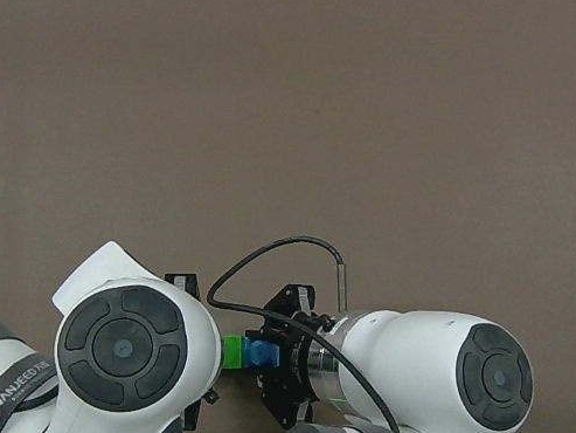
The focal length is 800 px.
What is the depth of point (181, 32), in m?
0.89
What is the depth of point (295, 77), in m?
0.89
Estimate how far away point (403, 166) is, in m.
0.88
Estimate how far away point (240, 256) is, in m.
0.85
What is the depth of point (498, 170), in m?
0.88
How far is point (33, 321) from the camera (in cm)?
85.4
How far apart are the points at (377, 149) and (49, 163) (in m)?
0.36
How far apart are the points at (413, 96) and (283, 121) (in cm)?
14.6
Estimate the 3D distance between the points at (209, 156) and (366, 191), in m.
0.17
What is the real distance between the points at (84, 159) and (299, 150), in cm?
23.6
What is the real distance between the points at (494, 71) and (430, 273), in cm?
23.6
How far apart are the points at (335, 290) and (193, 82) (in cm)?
28.0
